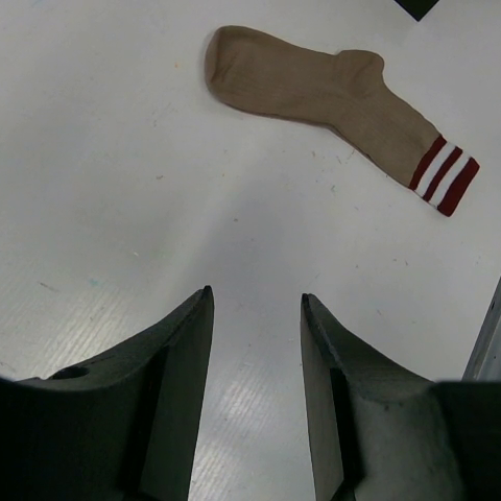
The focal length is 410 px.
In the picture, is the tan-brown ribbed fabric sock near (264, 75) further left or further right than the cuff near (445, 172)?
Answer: Left.
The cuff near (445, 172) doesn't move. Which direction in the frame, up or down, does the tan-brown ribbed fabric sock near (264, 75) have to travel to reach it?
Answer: Down.
